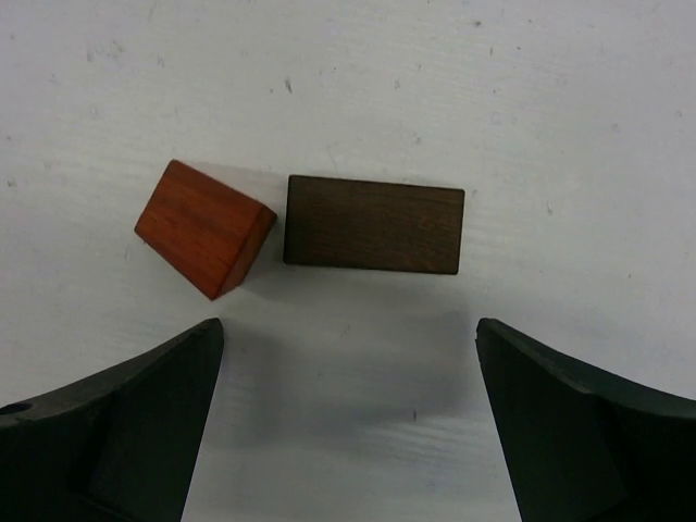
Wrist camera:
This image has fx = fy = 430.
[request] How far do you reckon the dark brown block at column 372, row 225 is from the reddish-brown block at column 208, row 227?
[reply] 52 millimetres
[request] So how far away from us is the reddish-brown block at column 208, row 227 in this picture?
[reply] 123 millimetres
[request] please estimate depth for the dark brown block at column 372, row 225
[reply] 142 millimetres
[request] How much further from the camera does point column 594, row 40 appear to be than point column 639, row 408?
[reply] 80 millimetres
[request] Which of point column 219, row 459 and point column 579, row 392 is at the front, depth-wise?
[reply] point column 579, row 392
